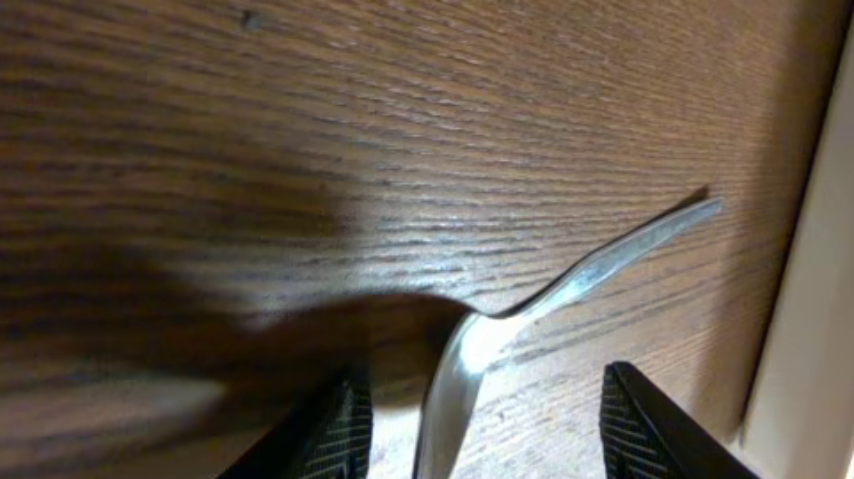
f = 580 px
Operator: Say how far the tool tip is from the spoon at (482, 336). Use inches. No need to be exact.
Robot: Approximately 1 in.
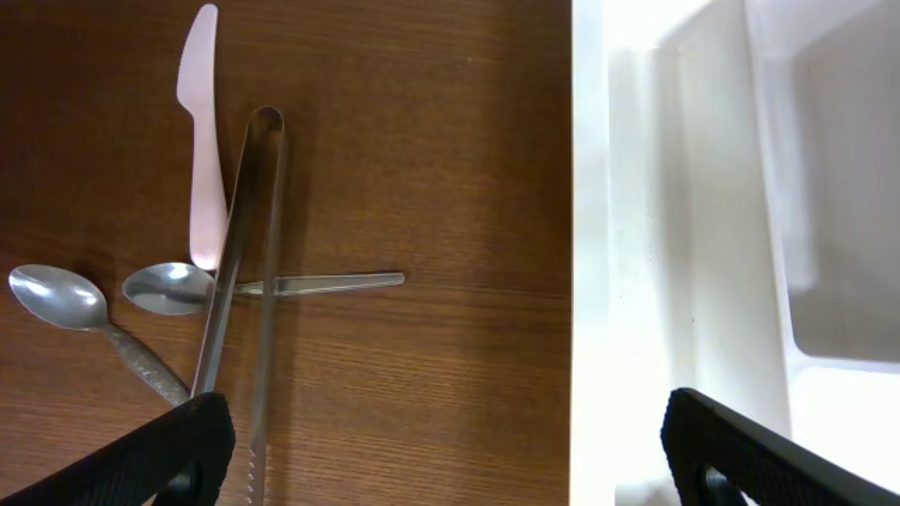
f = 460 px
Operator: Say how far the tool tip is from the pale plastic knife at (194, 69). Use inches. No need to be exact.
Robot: Approximately 11 in.
